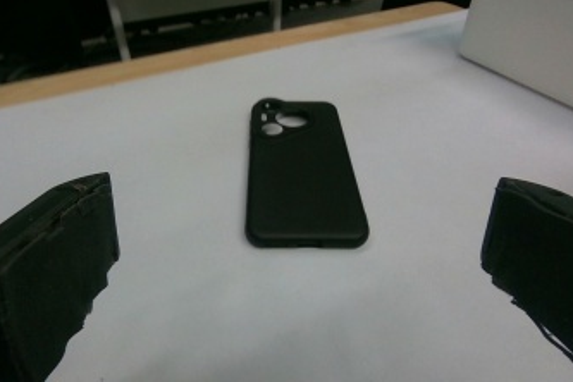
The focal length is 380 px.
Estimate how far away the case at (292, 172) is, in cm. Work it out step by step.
Real size ≈ 7.7 cm
Endpoints: (248, 172), (353, 172)
Size in pixels = 353 - 248 = 105 px
Depth = focal length * real size / size in pixels = 380 * 7.7 / 105 = 27.9 cm
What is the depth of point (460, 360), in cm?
18.2
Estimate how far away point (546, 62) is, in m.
0.36
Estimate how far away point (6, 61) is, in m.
1.76
